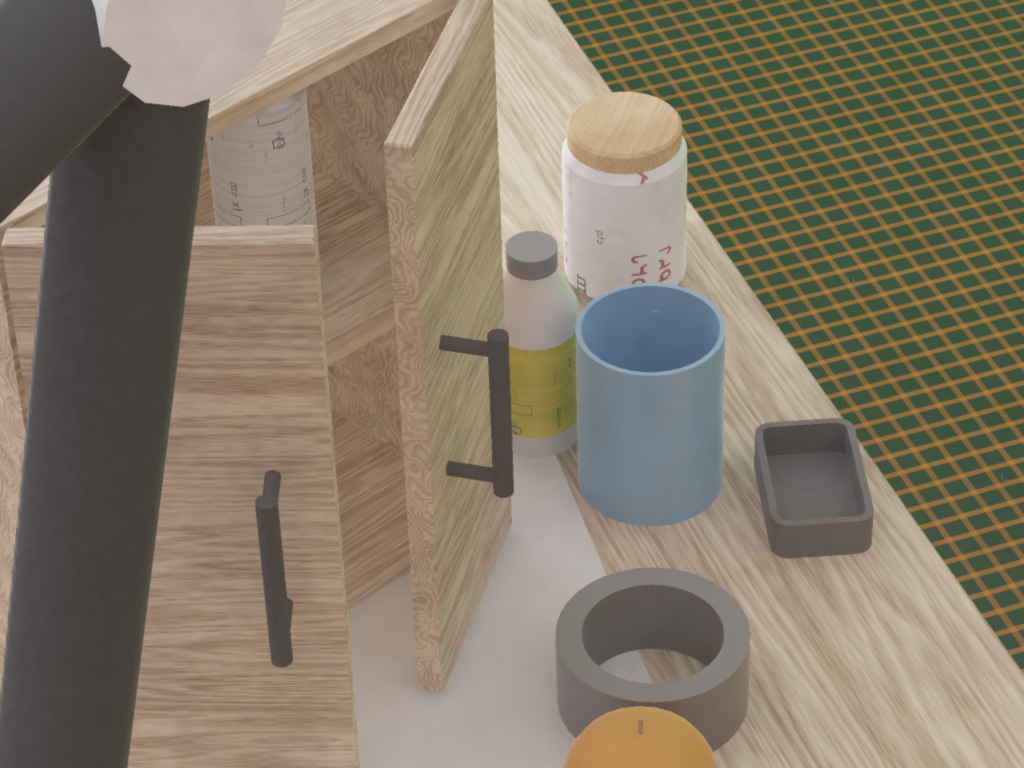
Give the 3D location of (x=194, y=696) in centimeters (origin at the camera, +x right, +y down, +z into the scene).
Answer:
(-16.2, 16.0, 164.3)

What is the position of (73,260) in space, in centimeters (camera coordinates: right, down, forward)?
(-17.7, -5.0, 129.6)

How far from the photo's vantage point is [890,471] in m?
3.250

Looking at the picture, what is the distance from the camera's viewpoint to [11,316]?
4.935ft

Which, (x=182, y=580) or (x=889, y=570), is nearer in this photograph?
(x=182, y=580)

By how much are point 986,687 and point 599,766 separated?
252mm

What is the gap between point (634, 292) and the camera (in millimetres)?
1844

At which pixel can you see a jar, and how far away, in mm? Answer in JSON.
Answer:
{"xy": [624, 193], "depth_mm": 1949}

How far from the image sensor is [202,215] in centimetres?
177.5

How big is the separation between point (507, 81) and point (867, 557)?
1.748ft

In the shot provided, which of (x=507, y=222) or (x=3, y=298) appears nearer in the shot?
(x=3, y=298)

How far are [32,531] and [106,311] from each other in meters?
0.123

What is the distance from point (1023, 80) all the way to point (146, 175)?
2.639 metres

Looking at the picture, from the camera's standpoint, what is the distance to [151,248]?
50.88 inches

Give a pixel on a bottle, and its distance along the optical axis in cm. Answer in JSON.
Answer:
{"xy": [540, 346], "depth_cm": 184.4}

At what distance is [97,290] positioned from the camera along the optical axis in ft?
4.261

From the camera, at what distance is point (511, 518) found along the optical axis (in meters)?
1.845

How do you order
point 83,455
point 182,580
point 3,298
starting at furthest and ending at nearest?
point 182,580 → point 3,298 → point 83,455

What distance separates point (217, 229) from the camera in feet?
4.814
